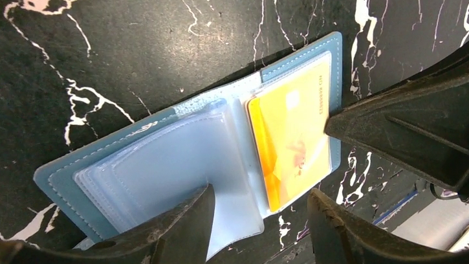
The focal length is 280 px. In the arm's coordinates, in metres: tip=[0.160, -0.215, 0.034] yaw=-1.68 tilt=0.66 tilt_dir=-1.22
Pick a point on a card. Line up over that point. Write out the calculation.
Card: at (287, 108)
Spot straight below the gripper: (245, 177)
Error right in the image ≈ 0.027 m
Error up in the image ≈ 0.036 m
Image right, in the arm's axes = (cos(yaw), sin(yaw)) = (cos(-1.68), sin(-1.68)) = (-0.109, -0.994)
Image up, in the arm's axes = (-sin(yaw), cos(yaw)) = (0.994, -0.109)
Move = error right · image right + error up · image up = 0.027 · (-0.109, -0.994) + 0.036 · (0.994, -0.109) = (0.033, -0.031) m
Goal = tip + move = (0.160, -0.215) + (0.033, -0.031) = (0.193, -0.246) m
Length of the move = √(0.033² + (-0.031)²) = 0.045 m
Lined up already (within 0.02 m)? 0.045 ≥ 0.02, so no
